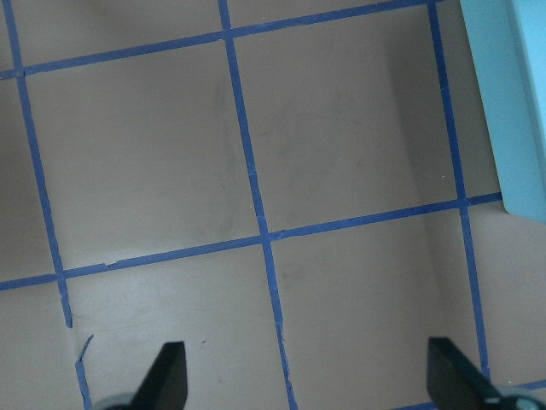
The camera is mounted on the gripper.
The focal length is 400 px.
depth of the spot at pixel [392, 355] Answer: I'd say 0.48 m.
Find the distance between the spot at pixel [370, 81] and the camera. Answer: About 0.46 m.
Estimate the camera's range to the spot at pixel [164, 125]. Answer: It's roughly 0.46 m from the lens.
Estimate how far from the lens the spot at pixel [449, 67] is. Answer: The depth is 0.46 m.
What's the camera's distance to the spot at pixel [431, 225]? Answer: Estimated at 0.47 m.
